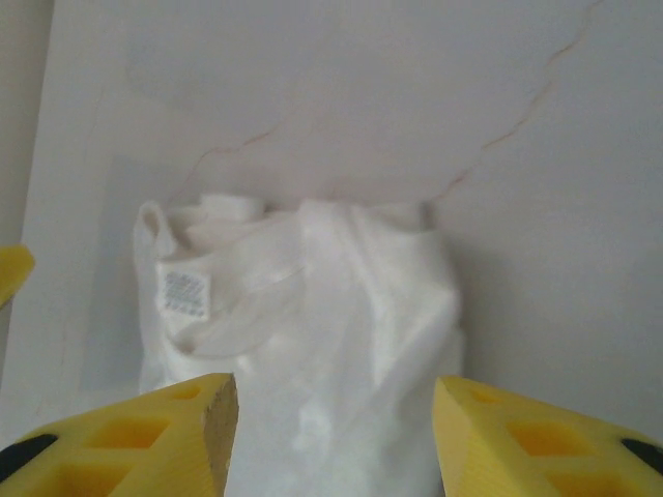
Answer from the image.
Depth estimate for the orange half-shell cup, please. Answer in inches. There isn't an orange half-shell cup in this view.
